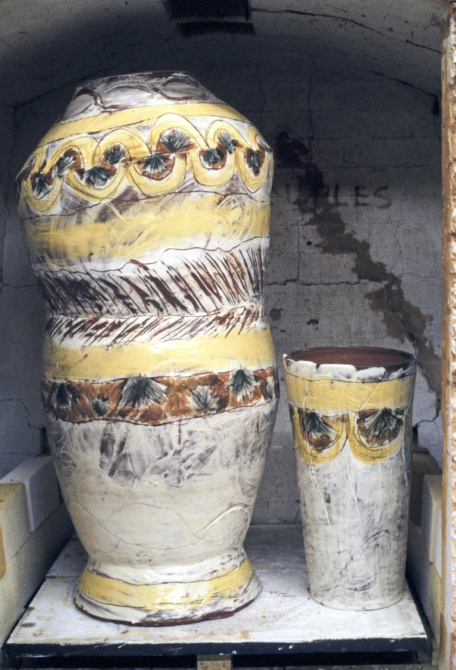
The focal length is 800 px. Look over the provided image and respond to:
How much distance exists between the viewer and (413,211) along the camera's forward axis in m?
3.23

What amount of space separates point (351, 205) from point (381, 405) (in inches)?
44.4

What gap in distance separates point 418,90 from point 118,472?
194 cm

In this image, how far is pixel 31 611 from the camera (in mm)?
2549

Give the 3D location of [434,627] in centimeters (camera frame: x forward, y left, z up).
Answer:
(246, -64, -90)

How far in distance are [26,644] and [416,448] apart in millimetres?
1595

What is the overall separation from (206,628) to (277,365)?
1.23 m

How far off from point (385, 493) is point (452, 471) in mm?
303

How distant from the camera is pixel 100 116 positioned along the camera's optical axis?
2383 millimetres

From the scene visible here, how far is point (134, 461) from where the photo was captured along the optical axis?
236 centimetres

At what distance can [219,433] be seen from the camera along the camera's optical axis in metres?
2.38

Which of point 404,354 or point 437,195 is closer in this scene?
point 404,354

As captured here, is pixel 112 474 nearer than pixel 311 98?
Yes

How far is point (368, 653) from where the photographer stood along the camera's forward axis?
257 centimetres

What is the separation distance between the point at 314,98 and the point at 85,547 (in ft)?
6.38

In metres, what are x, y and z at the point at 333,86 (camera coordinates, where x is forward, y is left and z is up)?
(3.22, -0.43, 1.00)

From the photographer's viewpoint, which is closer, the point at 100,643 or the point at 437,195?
the point at 100,643

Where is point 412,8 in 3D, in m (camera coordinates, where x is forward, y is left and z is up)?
(2.28, -0.53, 0.94)

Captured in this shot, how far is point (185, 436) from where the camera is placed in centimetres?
235

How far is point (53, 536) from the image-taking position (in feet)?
10.2

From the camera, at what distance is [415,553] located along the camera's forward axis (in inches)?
110
